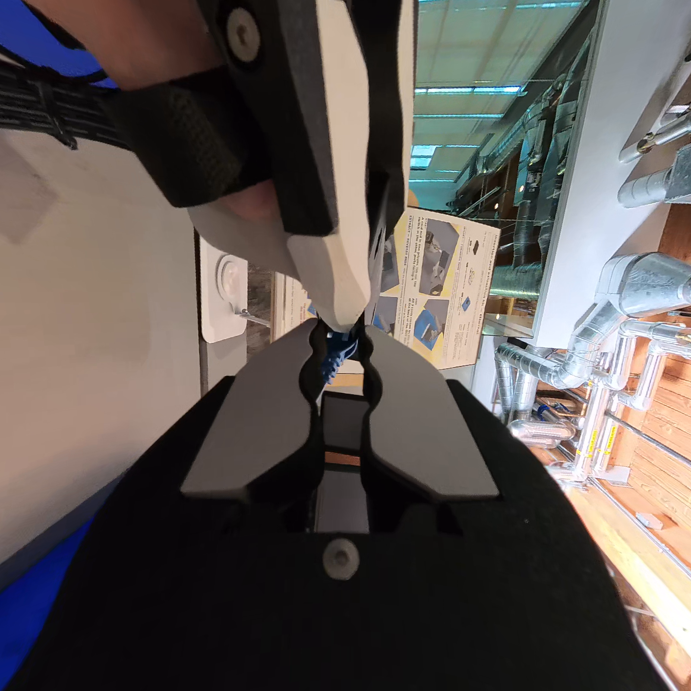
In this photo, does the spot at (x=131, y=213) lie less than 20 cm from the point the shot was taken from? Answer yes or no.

No

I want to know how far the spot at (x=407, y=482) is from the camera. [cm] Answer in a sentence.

The spot at (x=407, y=482) is at a depth of 6 cm.

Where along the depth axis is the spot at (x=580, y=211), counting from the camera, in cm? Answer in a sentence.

Measured from the camera, the spot at (x=580, y=211) is 245 cm away.

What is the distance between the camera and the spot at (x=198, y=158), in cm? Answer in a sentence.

From the viewpoint of this photo, the spot at (x=198, y=158) is 6 cm away.

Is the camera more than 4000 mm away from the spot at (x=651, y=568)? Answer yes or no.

No

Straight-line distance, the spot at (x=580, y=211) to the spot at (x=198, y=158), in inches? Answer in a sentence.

The 3D distance between the spot at (x=580, y=211) and the spot at (x=198, y=158) comes to 127 in.

